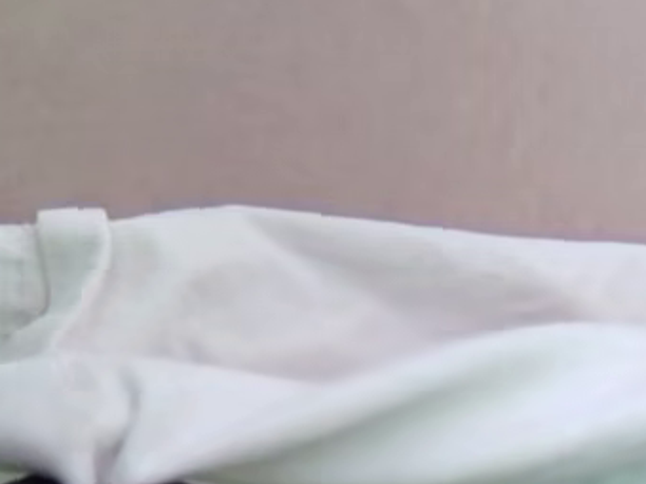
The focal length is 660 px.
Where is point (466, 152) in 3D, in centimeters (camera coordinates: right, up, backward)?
(6.2, 3.7, -27.2)

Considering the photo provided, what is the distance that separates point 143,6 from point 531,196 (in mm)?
183

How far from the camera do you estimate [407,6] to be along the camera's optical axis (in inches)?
10.45

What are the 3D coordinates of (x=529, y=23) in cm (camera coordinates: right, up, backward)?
(10.8, 10.6, -30.3)

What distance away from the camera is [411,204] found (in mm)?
256

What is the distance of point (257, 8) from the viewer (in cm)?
23.2

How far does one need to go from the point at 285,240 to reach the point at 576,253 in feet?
0.48

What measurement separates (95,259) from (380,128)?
0.13m

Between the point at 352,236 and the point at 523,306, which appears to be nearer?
the point at 352,236

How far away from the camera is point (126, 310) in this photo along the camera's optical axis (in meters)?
0.16

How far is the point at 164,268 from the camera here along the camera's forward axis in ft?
0.54

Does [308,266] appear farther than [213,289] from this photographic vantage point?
Yes

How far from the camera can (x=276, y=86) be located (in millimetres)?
232

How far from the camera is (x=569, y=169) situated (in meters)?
0.30

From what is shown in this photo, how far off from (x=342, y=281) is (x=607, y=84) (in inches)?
8.56

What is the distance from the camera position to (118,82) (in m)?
0.20

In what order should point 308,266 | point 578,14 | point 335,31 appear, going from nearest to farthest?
point 308,266 → point 335,31 → point 578,14

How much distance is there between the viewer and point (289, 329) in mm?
196

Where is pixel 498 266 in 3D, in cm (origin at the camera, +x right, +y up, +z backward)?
(6.8, -0.8, -24.5)

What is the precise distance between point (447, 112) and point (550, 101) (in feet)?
0.23

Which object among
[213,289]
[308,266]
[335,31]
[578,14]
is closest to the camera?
[213,289]

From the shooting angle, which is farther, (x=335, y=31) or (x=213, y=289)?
(x=335, y=31)

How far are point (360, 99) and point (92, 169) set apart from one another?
0.11 meters
